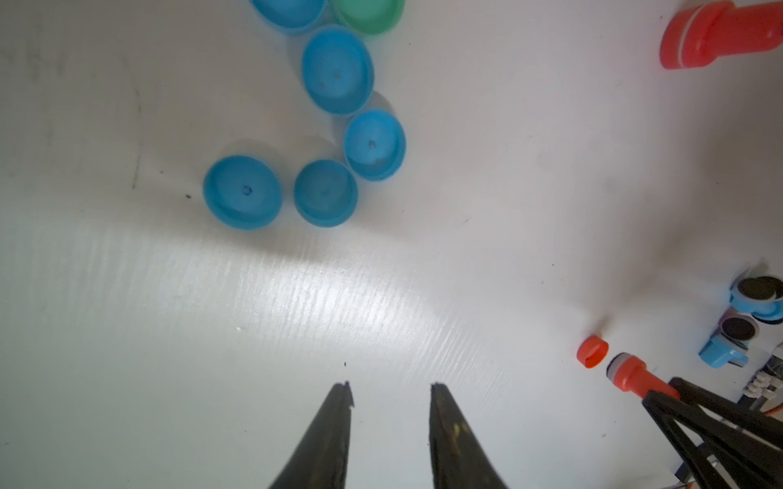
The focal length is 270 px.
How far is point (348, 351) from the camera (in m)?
0.15
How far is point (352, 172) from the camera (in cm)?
11.7
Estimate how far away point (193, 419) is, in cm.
13.4
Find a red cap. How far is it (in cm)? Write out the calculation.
Pixel: (591, 353)
Opposite edges: (581, 362), (603, 340)
Span in pixels = sqrt((603 - 581)^2 + (362 - 340)^2) = 31 px
True span ≈ 2.5 cm
Depth = focal length * true span / span in pixels = 270 * 2.5 / 31 = 21.8 cm
